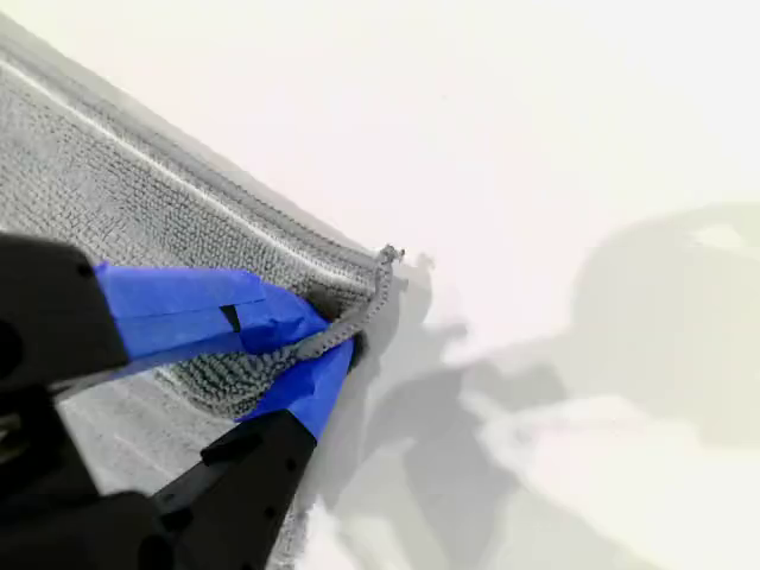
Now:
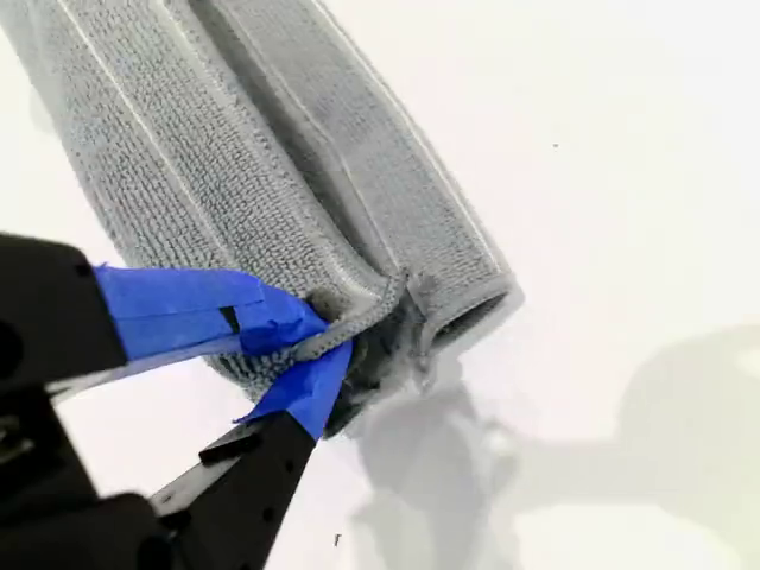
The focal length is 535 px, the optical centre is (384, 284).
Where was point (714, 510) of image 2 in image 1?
out of view
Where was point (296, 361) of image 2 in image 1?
moved
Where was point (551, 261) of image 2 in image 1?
out of view
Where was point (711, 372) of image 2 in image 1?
out of view
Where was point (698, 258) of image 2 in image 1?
out of view
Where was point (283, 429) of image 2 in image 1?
on the gripper
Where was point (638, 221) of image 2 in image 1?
out of view
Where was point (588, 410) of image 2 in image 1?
out of view
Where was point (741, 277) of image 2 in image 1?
out of view
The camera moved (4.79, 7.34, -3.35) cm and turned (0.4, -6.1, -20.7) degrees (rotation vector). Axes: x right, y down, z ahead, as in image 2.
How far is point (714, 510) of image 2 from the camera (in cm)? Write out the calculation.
Match in image 1: out of view, so can't triangulate
Depth ≈ 13.8 cm
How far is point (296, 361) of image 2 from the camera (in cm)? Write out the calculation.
Match in image 1: it moved, so can't triangulate
Depth ≈ 13.5 cm
